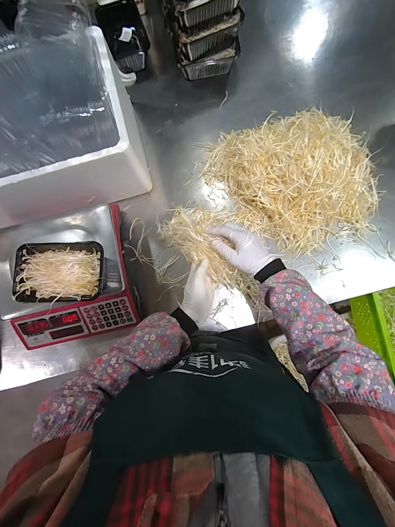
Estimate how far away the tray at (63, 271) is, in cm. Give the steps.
Edges: (13, 274), (103, 271)
Actual span ≈ 18.9 cm
Apparent span = √((103 - 13)² + (274 - 271)²) = 90 px
Focal length ≈ 230 px
Depth = focal length · actual span / apparent span = 230 · 18.9 / 90 = 48.3 cm
